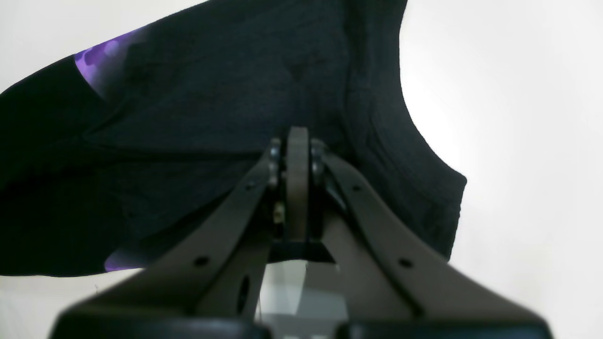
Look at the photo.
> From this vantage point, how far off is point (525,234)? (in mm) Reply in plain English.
Measured from the camera, point (525,234) is 152 mm away.
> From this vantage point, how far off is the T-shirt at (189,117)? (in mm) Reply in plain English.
Measured from the camera, the T-shirt at (189,117) is 178 mm away.
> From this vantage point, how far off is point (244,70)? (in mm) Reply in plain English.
Measured from the camera, point (244,70) is 180 mm away.
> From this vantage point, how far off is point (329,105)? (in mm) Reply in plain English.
Measured from the camera, point (329,105) is 169 mm away.
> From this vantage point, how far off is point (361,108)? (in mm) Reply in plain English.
Measured from the camera, point (361,108) is 167 mm away.
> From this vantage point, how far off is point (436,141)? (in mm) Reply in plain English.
Measured from the camera, point (436,141) is 164 mm away.
